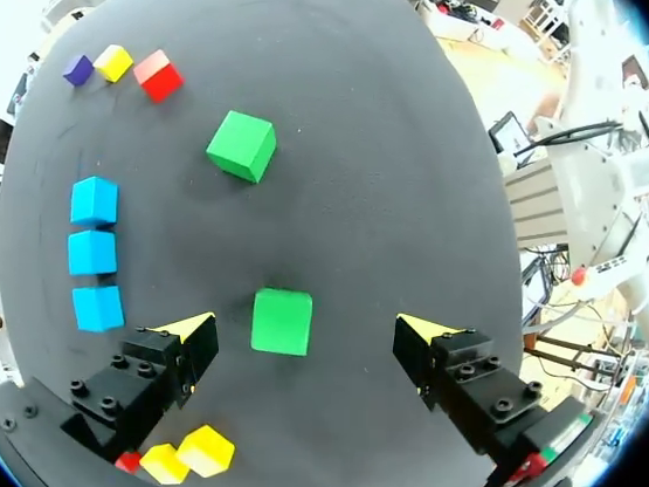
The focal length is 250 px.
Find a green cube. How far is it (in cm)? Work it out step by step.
Pixel: (281, 321)
Opposite edges: (251, 319), (312, 325)
Size in pixels = sqrt((312 - 251)^2 + (325 - 319)^2) = 61 px
Actual size ≈ 3.1 cm
Depth = focal length * actual size / size in pixels = 250 * 3.1 / 61 = 12.7 cm
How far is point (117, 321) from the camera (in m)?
0.133
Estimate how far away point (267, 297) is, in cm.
11.8
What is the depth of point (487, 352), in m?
0.057
